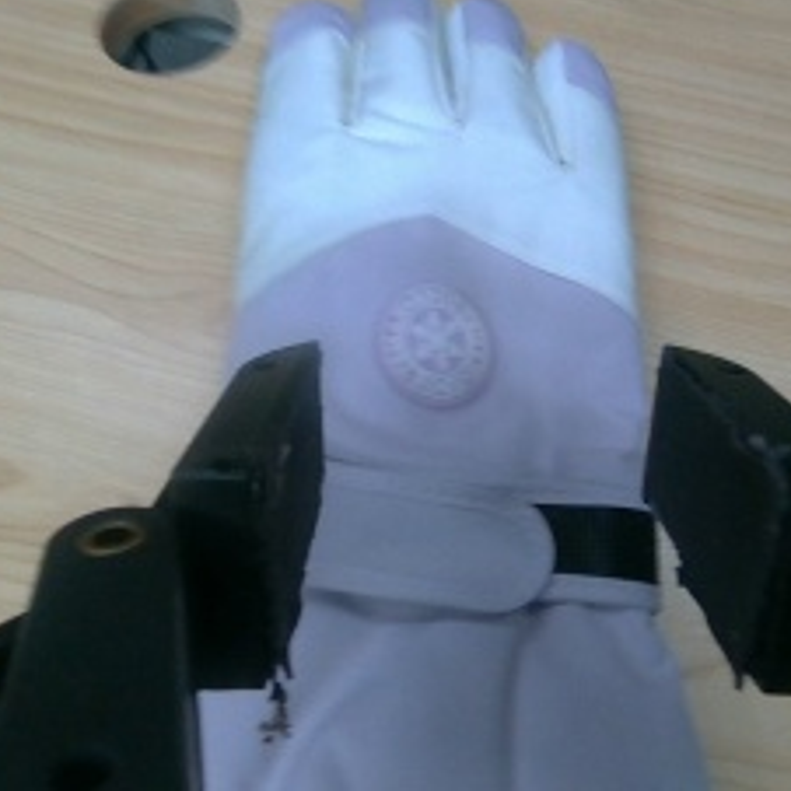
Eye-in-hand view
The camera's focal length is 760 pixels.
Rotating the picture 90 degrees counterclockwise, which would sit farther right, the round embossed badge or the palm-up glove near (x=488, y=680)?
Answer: the palm-up glove
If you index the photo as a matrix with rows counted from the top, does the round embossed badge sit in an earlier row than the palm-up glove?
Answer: yes
